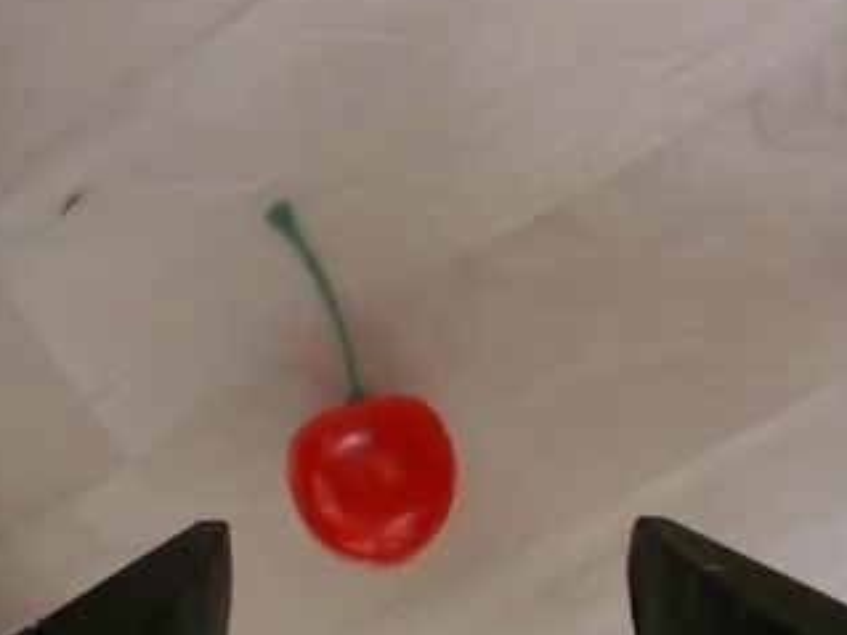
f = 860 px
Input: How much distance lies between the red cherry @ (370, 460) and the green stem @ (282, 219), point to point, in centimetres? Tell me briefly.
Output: From the red cherry @ (370, 460) to the green stem @ (282, 219) it is 3.9 centimetres.
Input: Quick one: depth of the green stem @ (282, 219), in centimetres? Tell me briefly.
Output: In this image, the depth of the green stem @ (282, 219) is roughly 13.0 centimetres.
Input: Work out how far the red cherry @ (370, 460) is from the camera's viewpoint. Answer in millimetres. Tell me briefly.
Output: Measured from the camera, the red cherry @ (370, 460) is 127 millimetres away.
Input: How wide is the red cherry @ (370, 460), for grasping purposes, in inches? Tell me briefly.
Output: The span of the red cherry @ (370, 460) from edge to edge is 1.0 inches.
